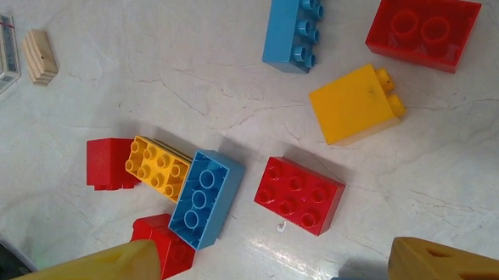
Is the blue brick located at (297, 9) to the right of the gripper? -> yes
Image-frame direction for moving the yellow block located at (353, 107) into line with the gripper: left or right? -> left
Down or up in the picture: which way must the yellow block located at (353, 107) go to end up at the blue brick located at (297, 9)? -> up
Will the fingertips go beyond the blue brick located at (297, 9) if the gripper is pushed forward 0.3 m? -> yes
